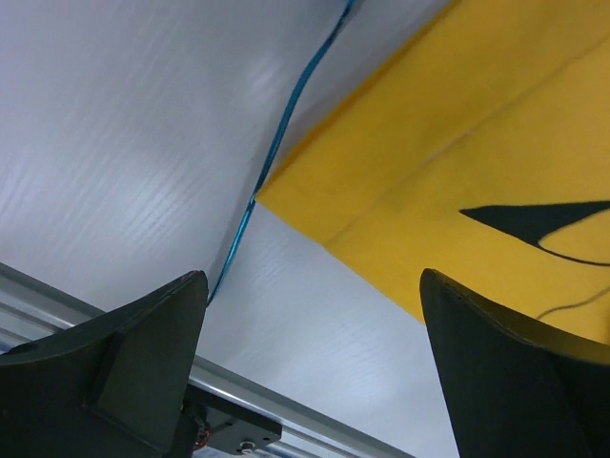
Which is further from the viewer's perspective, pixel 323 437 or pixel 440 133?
pixel 323 437

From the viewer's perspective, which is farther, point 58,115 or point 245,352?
point 245,352

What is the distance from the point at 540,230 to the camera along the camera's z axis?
0.555 ft

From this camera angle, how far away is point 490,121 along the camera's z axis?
13.8cm

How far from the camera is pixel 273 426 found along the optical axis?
1.072 ft

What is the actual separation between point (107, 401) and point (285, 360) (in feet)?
0.625

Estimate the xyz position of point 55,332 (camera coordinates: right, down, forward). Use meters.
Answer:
(-0.166, 0.067, 0.240)

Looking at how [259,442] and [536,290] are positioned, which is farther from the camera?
[259,442]

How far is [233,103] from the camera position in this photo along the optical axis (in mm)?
140

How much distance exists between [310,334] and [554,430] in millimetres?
179

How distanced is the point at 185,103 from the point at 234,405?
258 mm

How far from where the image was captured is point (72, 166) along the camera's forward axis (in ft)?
0.533

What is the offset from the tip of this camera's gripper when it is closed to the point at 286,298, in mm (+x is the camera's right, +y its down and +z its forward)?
(-15, 20, 65)

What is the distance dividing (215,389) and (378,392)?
0.126 m

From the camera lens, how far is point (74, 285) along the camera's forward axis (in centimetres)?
21.8

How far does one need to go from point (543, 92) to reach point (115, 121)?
16.1cm

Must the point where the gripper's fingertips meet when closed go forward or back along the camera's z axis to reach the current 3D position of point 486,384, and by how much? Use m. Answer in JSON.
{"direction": "back", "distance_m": 0.058}

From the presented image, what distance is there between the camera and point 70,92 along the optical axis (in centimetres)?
14.1

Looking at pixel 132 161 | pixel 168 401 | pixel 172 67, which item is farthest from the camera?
pixel 132 161

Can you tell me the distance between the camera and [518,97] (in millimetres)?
131

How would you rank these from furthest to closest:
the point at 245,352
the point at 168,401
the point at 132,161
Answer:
the point at 245,352 > the point at 132,161 > the point at 168,401

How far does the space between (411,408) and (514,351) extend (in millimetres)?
254

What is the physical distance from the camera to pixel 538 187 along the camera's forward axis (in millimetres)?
155

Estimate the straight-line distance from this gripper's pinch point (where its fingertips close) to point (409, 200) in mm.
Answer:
55

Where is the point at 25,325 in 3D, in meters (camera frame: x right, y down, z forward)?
(-0.182, 0.061, 0.235)

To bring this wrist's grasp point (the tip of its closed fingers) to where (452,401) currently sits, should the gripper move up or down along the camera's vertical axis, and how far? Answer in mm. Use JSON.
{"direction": "down", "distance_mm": 34}

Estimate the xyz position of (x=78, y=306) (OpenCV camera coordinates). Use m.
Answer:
(-0.145, 0.048, 0.231)
